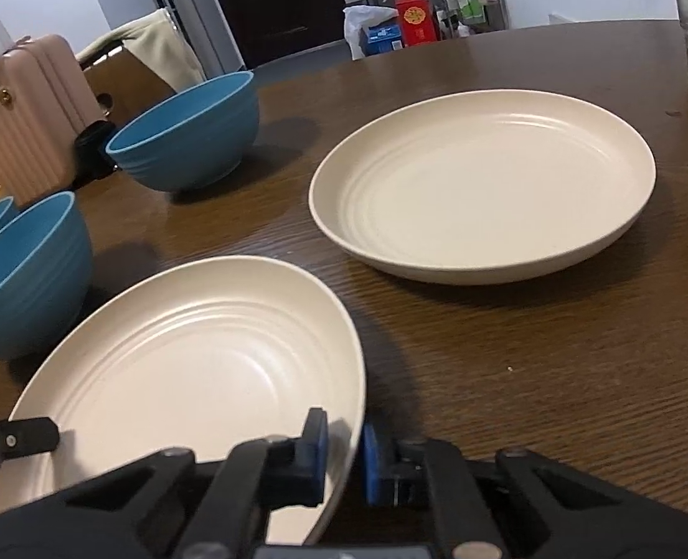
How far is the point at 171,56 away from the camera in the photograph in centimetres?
72.9

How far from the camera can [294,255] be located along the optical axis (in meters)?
0.281

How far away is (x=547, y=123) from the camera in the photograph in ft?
0.946

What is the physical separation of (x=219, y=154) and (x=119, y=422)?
0.249 meters

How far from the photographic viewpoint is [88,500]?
6.5 centimetres

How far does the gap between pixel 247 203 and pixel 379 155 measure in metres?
0.112

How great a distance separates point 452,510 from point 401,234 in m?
0.200

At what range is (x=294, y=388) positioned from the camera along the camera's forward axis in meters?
0.178

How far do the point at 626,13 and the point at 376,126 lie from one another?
3.141ft

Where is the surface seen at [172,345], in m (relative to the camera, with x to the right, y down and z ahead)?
(-0.086, 0.032, 0.220)

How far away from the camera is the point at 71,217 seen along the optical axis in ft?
0.908

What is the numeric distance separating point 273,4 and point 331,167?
4.911m

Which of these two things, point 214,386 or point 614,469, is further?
point 214,386

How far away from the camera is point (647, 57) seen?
1.282ft

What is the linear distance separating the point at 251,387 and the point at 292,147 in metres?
0.285

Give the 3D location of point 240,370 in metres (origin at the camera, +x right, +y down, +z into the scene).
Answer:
(-0.045, 0.039, 0.196)

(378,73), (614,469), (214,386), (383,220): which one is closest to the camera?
(614,469)

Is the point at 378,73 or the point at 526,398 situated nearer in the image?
the point at 526,398

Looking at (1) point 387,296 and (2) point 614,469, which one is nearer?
(2) point 614,469

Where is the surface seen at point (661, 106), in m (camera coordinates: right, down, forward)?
(0.266, -0.151, 0.303)

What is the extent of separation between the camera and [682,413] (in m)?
0.134

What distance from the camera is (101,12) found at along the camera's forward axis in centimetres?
219.4

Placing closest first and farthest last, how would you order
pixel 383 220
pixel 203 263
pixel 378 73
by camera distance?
pixel 203 263
pixel 383 220
pixel 378 73
